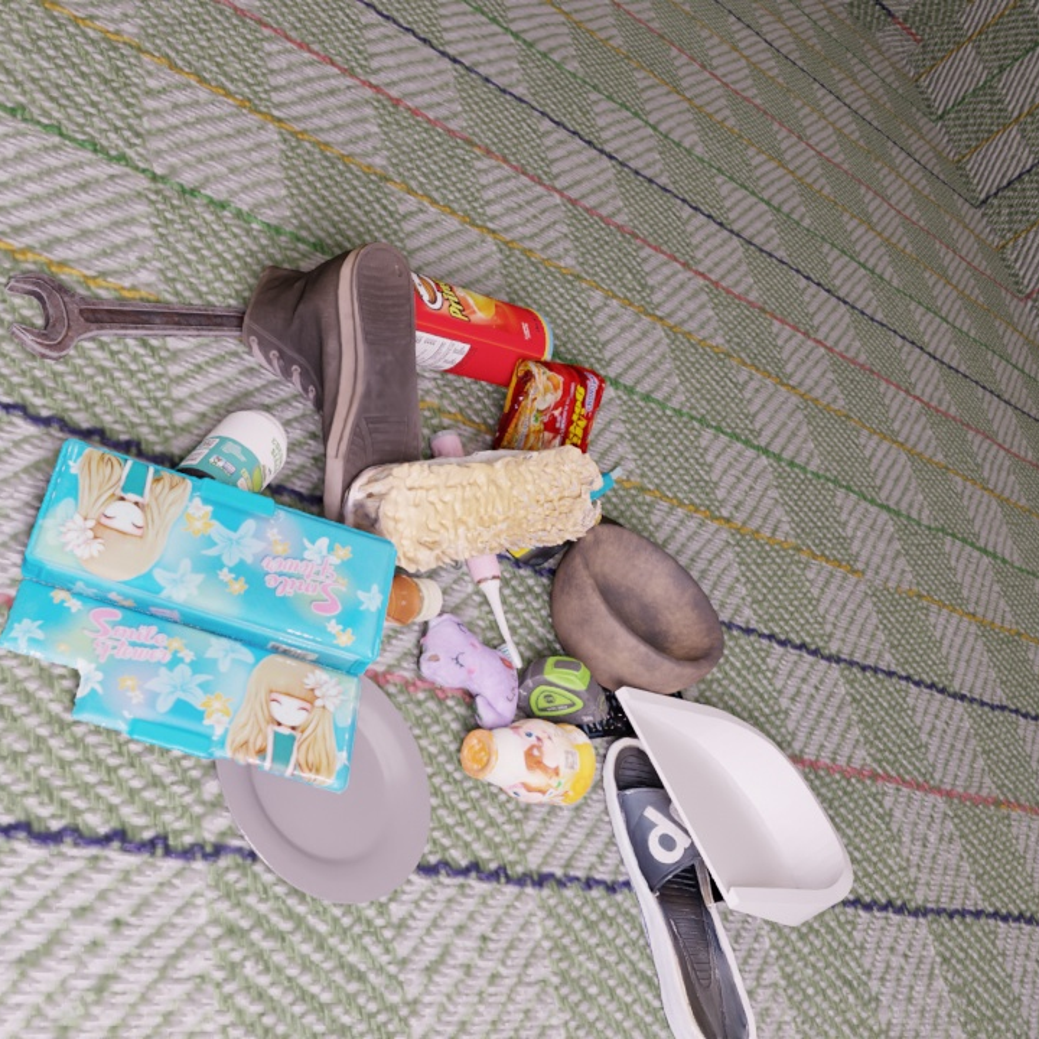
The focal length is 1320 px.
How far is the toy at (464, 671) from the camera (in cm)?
102.0
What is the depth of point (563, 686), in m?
1.04
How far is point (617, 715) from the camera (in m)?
1.14
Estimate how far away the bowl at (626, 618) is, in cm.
115.4
